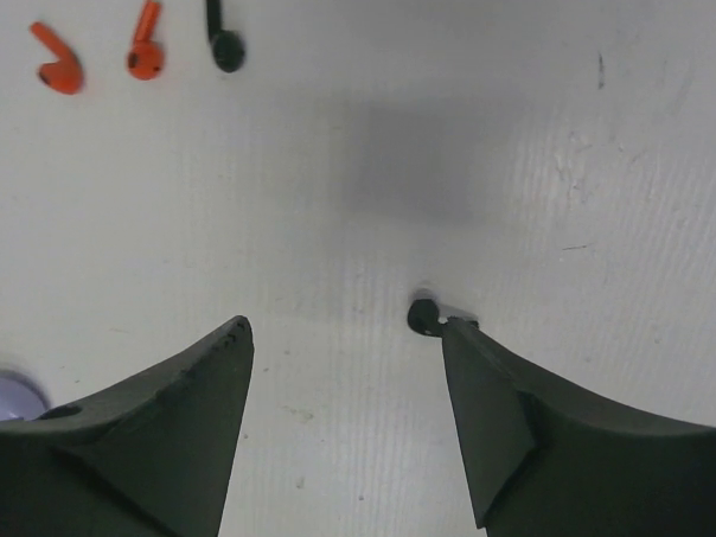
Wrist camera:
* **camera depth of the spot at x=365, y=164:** 19.7 cm
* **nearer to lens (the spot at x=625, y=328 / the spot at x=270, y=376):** the spot at x=625, y=328
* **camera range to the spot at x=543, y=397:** 8.3 cm
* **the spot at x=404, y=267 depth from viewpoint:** 20.9 cm
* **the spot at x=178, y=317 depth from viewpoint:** 23.9 cm
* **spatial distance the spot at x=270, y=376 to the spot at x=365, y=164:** 12.1 cm
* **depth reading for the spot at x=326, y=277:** 21.7 cm
